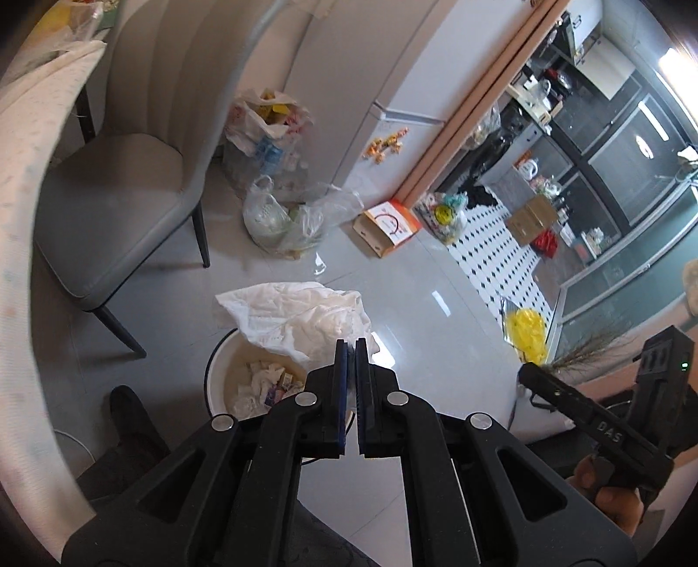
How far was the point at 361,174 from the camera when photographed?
0.94m

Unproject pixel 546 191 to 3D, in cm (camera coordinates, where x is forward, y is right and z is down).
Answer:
(194.4, 188.1, -83.9)

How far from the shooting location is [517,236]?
202.9 centimetres

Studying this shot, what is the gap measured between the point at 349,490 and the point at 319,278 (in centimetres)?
76.8

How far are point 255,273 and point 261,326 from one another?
0.82 metres

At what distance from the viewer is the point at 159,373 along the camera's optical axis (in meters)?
0.60

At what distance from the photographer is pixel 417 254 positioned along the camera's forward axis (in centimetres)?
131.7

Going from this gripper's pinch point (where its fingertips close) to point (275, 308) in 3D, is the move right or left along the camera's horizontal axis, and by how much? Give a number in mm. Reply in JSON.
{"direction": "left", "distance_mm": 40}

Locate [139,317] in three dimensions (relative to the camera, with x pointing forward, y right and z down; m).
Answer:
(0.641, -0.651, 0.118)

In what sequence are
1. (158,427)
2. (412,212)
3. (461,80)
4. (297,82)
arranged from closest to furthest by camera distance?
(158,427), (461,80), (297,82), (412,212)

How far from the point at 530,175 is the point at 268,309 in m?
2.82

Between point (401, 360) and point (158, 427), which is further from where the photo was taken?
point (401, 360)

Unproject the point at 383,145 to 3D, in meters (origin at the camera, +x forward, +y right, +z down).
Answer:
(0.846, 0.121, -0.463)

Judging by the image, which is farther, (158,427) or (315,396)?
(158,427)

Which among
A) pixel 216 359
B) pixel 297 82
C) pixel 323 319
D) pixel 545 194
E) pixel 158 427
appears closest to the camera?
pixel 323 319

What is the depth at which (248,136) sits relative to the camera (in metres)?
0.82

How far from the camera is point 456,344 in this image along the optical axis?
44.86 inches

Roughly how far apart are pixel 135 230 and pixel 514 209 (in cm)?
285.1

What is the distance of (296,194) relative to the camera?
90.9 cm

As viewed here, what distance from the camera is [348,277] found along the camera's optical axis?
1070 mm

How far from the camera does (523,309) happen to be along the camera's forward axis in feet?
4.77

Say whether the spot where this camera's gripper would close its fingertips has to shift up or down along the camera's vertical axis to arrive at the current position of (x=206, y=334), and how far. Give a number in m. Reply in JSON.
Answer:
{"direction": "down", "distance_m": 0.133}

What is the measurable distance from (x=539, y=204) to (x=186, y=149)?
243.8 centimetres

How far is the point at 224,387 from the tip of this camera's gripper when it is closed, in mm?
523

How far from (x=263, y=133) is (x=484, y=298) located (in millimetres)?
1370

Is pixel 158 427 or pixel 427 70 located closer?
pixel 158 427

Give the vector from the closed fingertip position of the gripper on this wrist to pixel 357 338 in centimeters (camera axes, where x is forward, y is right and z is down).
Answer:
(0.7, 0.4, -0.4)
